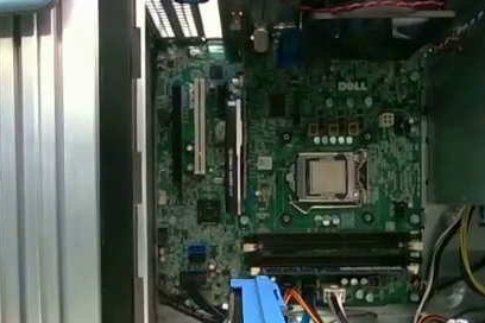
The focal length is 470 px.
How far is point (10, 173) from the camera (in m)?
0.45
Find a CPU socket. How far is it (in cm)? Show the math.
Pixel: (328, 178)
Edge pixels: (294, 181), (366, 179)
Apparent size = √((366 − 294)² + (181 − 179)²) = 72 px
Physical size ≈ 6.6 cm
Depth = focal length × physical size ÷ apparent size = 470 × 6.6 ÷ 72 = 43.1 cm
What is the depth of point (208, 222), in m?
0.43
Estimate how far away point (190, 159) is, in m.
0.43
